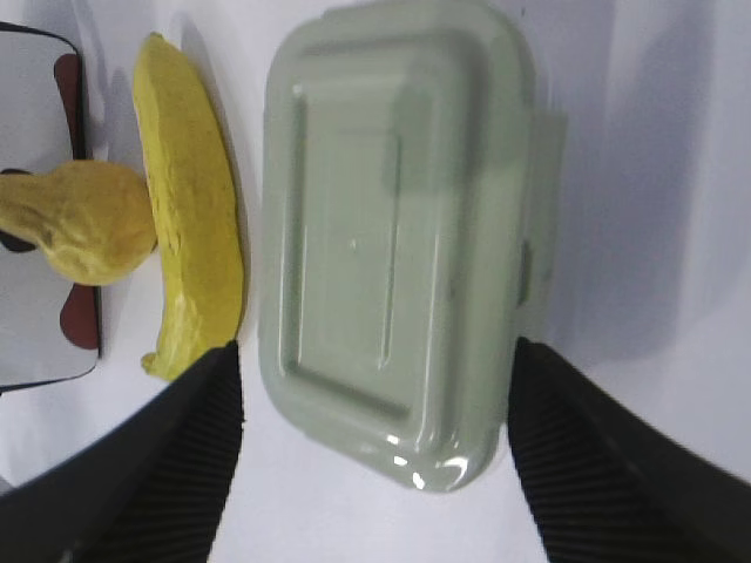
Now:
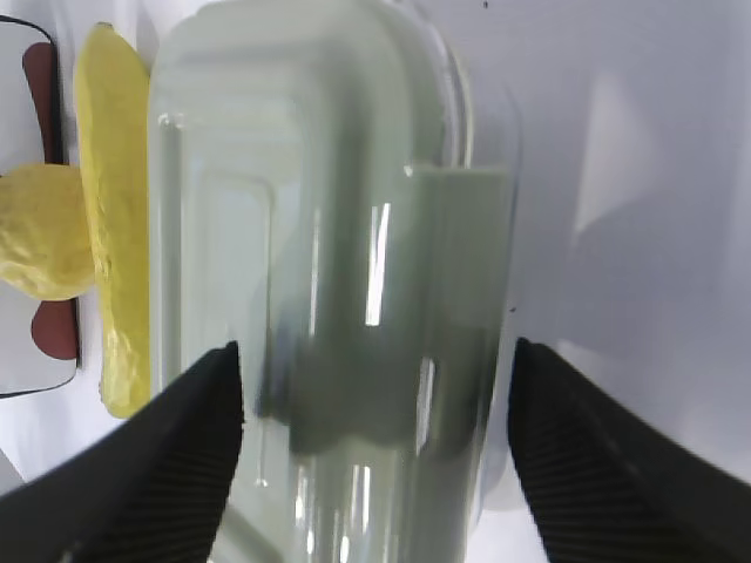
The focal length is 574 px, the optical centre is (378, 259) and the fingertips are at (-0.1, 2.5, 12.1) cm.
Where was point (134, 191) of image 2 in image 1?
[197, 175]
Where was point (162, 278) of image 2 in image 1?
[288, 217]
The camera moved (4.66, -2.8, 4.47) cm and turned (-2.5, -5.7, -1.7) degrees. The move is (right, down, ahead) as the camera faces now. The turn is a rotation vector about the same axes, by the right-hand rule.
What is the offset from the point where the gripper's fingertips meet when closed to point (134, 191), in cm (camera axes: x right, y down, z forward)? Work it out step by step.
In image 1: (197, 175)
Lens distortion: small
Corrected for the turn = (197, 175) rotated by (2.5, 5.7, 1.7) degrees = (260, 147)
Shift in x = 260 - 134 = 126 px
Pixels from centre = 260 - 378 = -118 px
Depth = (focal length · move right - pixels from centre · move ahead) / shift = (574 · 4.66 - (-118) · 4.47) / 126 = (2674.84 - (-527.46)) / 126 = 3202.3 / 126 = 25.4 cm
Right of the camera = (x - centre x) · depth / focal length = (134 - 378) · 25.4 / 574 = -10.8 cm
Down from the camera = (y - centre y) · depth / focal length = (191 - 259) · 25.4 / 574 = -3.0 cm
From the fingertips = (right, down, depth) - fingertips = (-10.8, -3.0, 25.4) - (-0.1, 2.5, 12.1) = (-10.7, -5.5, 13.3) cm
Is that point where the fingertips would close? no
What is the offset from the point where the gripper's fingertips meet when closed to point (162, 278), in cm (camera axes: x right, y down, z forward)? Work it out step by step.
In image 1: (288, 217)
Lens distortion: small
Corrected for the turn = (288, 217) rotated by (2.5, 5.7, 1.7) degrees = (347, 190)
Shift in x = 347 - 162 = 185 px
Pixels from centre = 347 - 378 = -31 px
Depth = (focal length · move right - pixels from centre · move ahead) / shift = (574 · 4.66 - (-31) · 4.47) / 185 = (2674.84 - (-138.57)) / 185 = 2813.41 / 185 = 15.2 cm
Right of the camera = (x - centre x) · depth / focal length = (162 - 378) · 15.2 / 574 = -5.7 cm
Down from the camera = (y - centre y) · depth / focal length = (278 - 259) · 15.2 / 574 = 0.5 cm
From the fingertips = (right, down, depth) - fingertips = (-5.7, 0.5, 15.2) - (-0.1, 2.5, 12.1) = (-5.6, -2.0, 3.1) cm
Is that point where the fingertips would close? no
